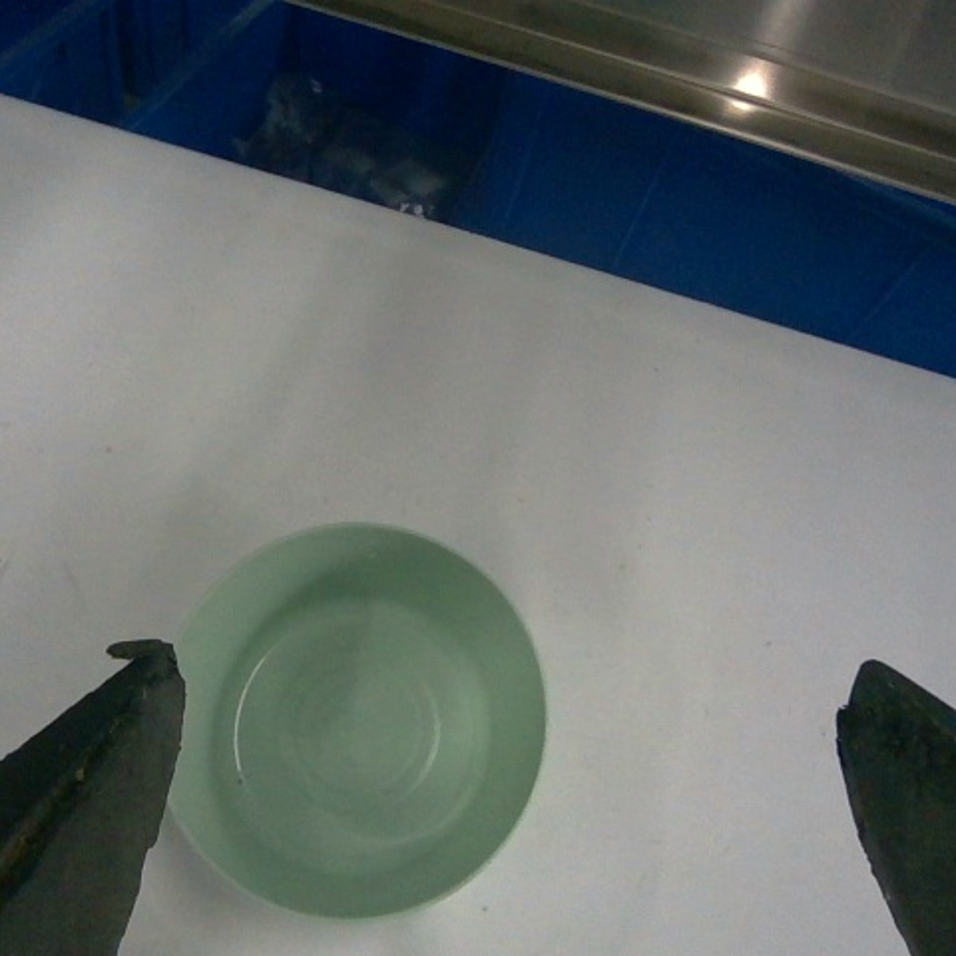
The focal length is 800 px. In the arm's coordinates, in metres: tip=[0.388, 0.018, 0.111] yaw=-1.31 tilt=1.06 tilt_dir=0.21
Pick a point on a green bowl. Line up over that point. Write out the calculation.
Green bowl: pixel (363, 737)
Going straight down, the gripper lands at: (414, 851)
Error right in the image ≈ -0.019 m
Error up in the image ≈ 0.037 m
Image right, in the arm's axes = (cos(yaw), sin(yaw)) = (cos(-1.31), sin(-1.31)) = (0.258, -0.966)
Image up, in the arm's axes = (-sin(yaw), cos(yaw)) = (0.966, 0.258)
Move = error right · image right + error up · image up = -0.019 · (0.258, -0.966) + 0.037 · (0.966, 0.258) = (0.031, 0.028) m
New position = tip + move = (0.388, 0.018) + (0.031, 0.028) = (0.419, 0.046) m
Distance to move = √(0.031² + 0.028²) = 0.042 m
Lined up before the move (within 0.02 m)? 0.042 ≥ 0.02, so no
